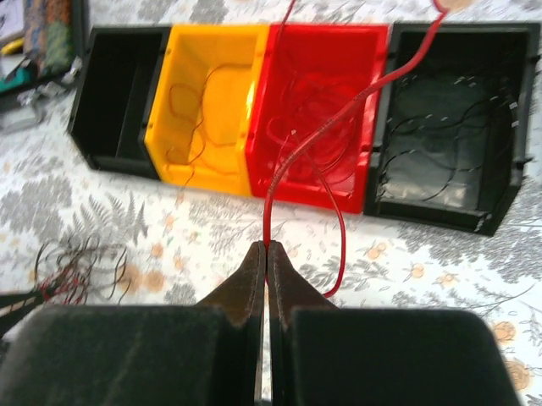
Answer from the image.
From the lens, the point at (329, 171) is about 381 mm away.
From the viewpoint of this photo, the point at (59, 92) is 509 mm away.
In this image, the depth of the point at (450, 218) is roughly 308 mm.
The distance separating the point at (450, 218) and the point at (396, 202) is roughly 50 mm.
From where the picture was taken, the point at (396, 202) is about 316 mm away.
The camera's distance to the point at (438, 279) comes out to 339 mm.
The distance between the lens and the point at (228, 188) is 382 mm.
